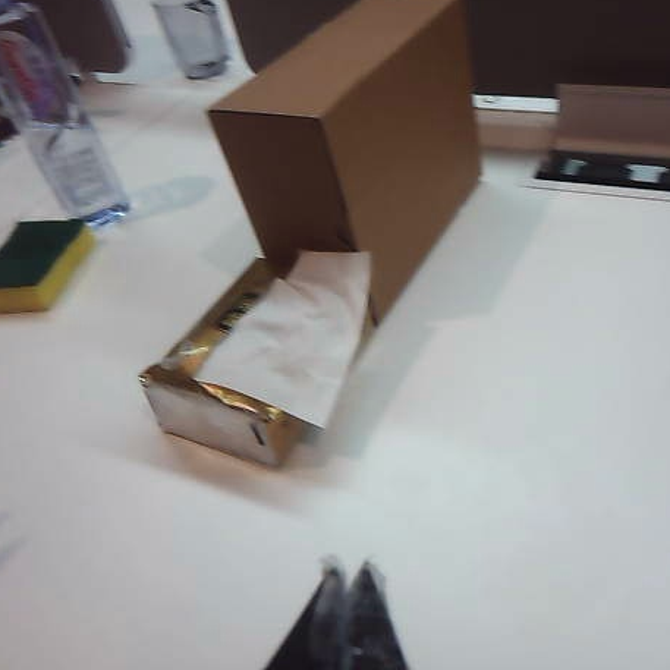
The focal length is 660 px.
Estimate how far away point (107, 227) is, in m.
0.69
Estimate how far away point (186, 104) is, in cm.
91.1
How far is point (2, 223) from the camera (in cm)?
72.2
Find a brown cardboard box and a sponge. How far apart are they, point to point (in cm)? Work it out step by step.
Brown cardboard box: at (351, 145), depth ≈ 44.2 cm
Sponge: at (24, 277), depth ≈ 58.5 cm
Offset across the image ≈ 30.9 cm
Depth offset = 58.5 - 44.2 = 14.3 cm
Straight-line distance = √(offset across the image² + depth offset²) = √(30.9² + 14.3²) = 34.0 cm
